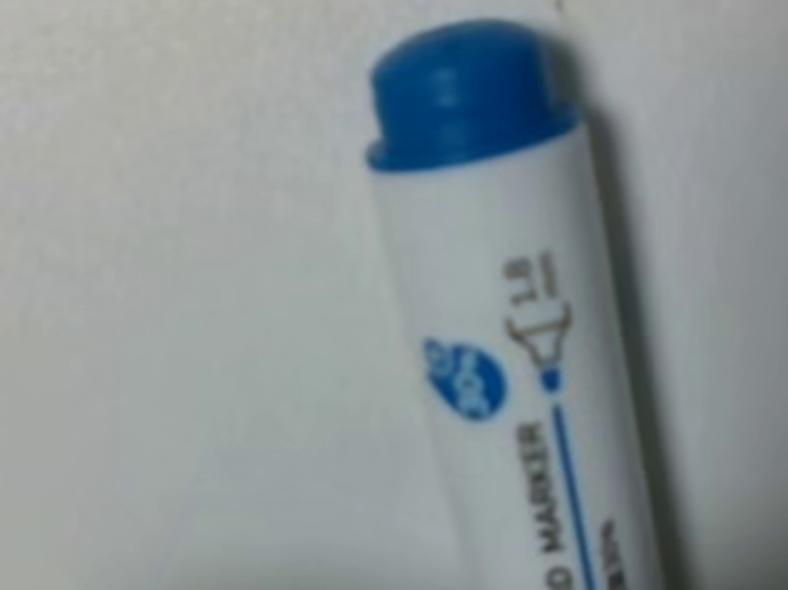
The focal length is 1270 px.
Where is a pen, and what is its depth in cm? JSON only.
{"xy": [560, 502], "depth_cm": 9.3}
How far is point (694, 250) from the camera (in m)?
0.10
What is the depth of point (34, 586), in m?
0.11
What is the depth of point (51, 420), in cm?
10.6
